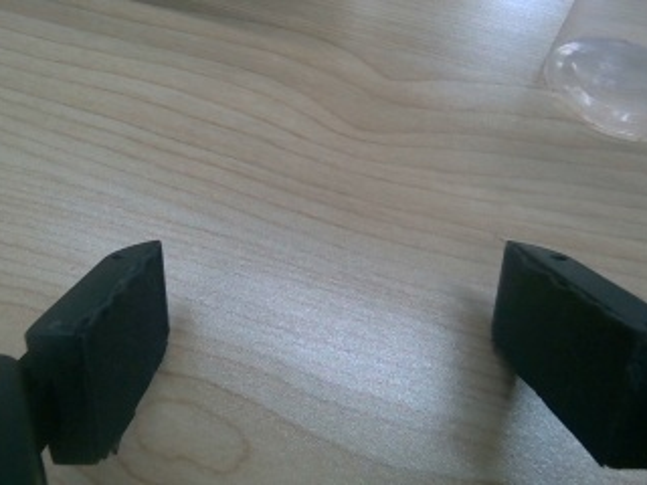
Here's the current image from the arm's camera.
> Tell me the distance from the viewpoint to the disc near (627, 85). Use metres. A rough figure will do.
0.15 metres
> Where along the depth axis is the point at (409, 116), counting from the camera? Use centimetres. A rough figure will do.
14 centimetres
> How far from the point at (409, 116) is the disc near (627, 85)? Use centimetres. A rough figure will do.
7 centimetres
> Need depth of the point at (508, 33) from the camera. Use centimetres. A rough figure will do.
16 centimetres
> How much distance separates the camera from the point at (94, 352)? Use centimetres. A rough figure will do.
6 centimetres
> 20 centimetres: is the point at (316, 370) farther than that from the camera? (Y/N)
N
